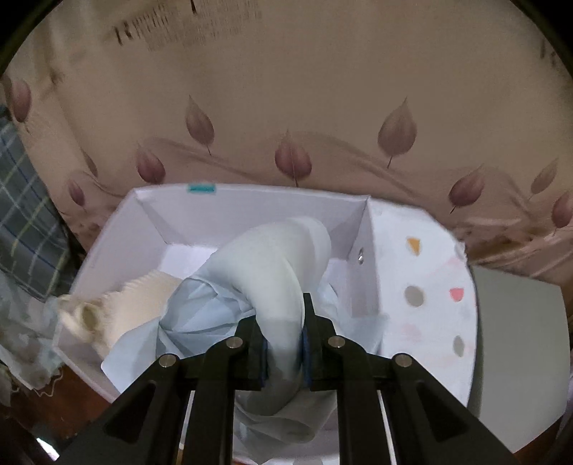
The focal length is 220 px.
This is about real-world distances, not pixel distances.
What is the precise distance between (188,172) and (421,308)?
46.3cm

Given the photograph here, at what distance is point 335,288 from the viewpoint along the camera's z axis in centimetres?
27.3

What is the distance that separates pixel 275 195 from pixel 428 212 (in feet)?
0.96

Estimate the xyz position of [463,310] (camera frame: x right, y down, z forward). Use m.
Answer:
(0.258, 0.098, 0.231)

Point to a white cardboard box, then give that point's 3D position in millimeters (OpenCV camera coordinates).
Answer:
(143,214), at (-202, -41, 264)

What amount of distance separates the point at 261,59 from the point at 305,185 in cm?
22.1

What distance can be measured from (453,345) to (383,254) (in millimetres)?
170

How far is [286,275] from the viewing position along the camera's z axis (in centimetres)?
10.5

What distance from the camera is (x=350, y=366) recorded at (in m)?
0.07

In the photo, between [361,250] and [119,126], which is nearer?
[361,250]

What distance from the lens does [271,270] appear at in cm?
10.5

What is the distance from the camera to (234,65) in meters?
0.21

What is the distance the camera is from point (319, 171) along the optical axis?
0.34 metres

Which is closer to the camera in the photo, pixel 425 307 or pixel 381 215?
pixel 425 307

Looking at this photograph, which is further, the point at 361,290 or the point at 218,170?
the point at 218,170

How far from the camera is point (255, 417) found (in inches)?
3.23

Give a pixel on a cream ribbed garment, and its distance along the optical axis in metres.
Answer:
[136, 304], 0.185 metres

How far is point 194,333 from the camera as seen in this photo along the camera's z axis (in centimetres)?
12.8

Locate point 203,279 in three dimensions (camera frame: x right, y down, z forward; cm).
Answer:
(-5.1, 2.3, 13.1)
